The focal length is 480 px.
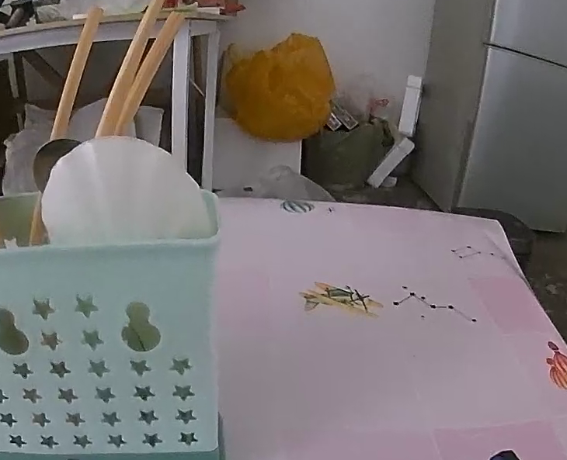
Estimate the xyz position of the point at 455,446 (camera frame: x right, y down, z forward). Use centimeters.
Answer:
(10.7, 12.8, 25.7)

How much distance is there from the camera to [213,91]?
145.1cm

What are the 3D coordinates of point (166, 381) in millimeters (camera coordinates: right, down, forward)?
(-51, 64, 196)

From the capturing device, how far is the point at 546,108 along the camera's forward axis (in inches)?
63.70

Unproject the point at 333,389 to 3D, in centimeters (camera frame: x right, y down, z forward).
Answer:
(3.3, 10.3, 30.0)

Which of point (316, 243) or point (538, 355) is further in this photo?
point (316, 243)

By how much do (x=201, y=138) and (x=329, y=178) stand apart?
1.812 feet

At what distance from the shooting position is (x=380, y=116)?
82.35 inches

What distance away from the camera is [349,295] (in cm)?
40.6

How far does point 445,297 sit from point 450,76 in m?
1.659

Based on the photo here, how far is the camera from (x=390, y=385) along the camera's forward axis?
12.01 inches

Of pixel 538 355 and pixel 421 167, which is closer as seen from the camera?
pixel 538 355

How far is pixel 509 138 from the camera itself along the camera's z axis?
166.5 centimetres

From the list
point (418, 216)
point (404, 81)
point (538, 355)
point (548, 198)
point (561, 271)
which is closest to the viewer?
point (538, 355)

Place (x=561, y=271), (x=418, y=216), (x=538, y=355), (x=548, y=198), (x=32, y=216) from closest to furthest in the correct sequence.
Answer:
(x=32, y=216) < (x=538, y=355) < (x=418, y=216) < (x=561, y=271) < (x=548, y=198)

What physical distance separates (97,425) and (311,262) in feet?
0.931

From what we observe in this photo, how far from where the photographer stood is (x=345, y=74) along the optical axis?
6.833 feet

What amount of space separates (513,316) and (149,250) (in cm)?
34.9

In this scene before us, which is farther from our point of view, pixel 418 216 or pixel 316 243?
pixel 418 216

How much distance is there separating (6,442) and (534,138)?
1909 mm

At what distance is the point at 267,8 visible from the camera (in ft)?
6.438

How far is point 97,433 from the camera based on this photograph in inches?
7.96

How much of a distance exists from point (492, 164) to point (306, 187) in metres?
0.804
